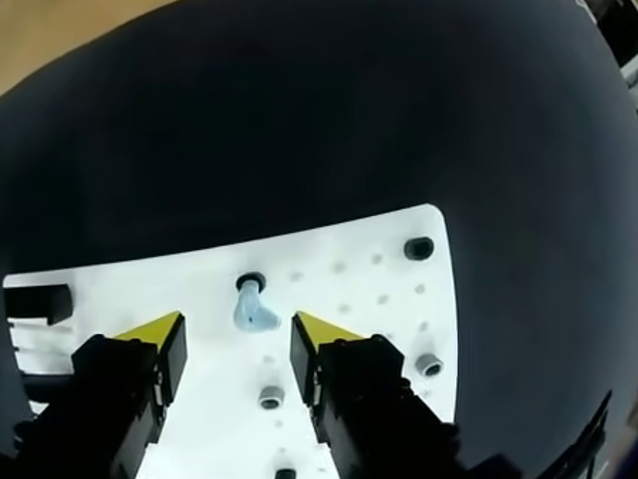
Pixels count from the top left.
**Is the gap between the camera and pixel (266, 435) smaller than 22 centimetres? True or false?**
true

**How far off is pixel (159, 289) from whoever took this picture?**
about 13.9 centimetres

**How far into the scene is pixel (317, 238), counting from the camera?**
about 14.4 centimetres

**What's the z-distance of pixel (178, 17) from the camera?**
about 15.0 centimetres

**camera to pixel (313, 211) distance pls**
about 14.9 centimetres

